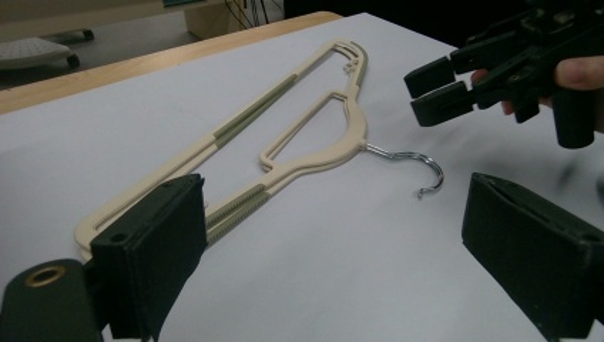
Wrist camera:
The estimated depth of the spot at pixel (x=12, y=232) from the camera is 21.2 cm.
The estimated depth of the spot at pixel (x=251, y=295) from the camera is 19.3 cm.
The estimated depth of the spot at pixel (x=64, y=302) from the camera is 5.2 cm.
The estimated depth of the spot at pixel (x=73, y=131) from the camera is 29.3 cm.
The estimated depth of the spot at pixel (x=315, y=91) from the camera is 37.8 cm.
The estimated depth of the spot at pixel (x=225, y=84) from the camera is 37.4 cm.
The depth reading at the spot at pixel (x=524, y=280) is 7.3 cm.
